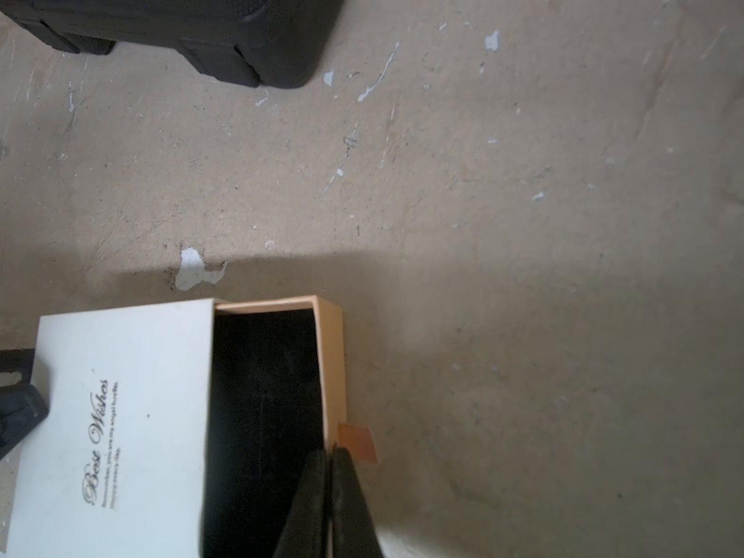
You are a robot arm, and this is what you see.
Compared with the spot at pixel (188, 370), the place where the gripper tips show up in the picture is lower.
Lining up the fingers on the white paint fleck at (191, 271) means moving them 6.9cm left and 2.1cm up.
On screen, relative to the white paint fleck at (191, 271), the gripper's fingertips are lower.
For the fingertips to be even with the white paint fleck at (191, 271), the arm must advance 8.6cm.
